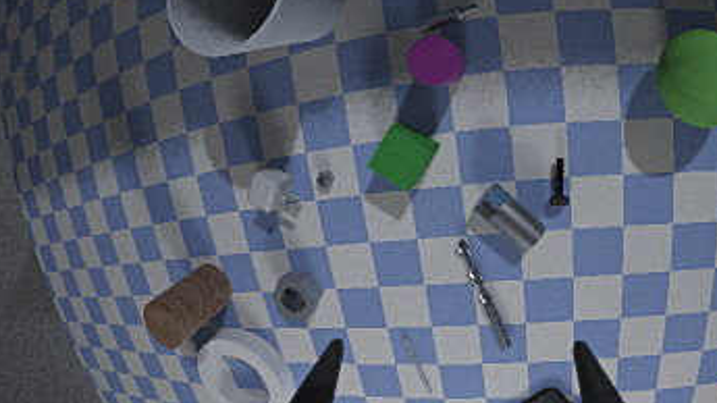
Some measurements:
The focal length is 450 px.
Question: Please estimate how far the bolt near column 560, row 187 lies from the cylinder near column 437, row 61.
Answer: They're about 5 inches apart.

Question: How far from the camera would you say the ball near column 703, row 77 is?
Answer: It's roughly 8 inches from the lens.

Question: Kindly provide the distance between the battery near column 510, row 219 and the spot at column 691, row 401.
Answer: approx 10 inches

